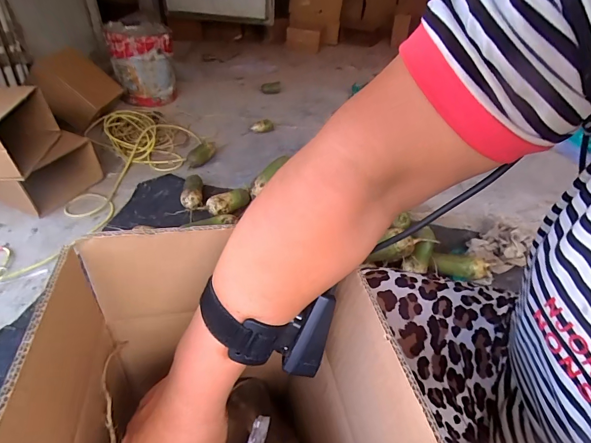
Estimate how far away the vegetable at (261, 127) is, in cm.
140.5
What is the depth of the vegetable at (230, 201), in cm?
105.6
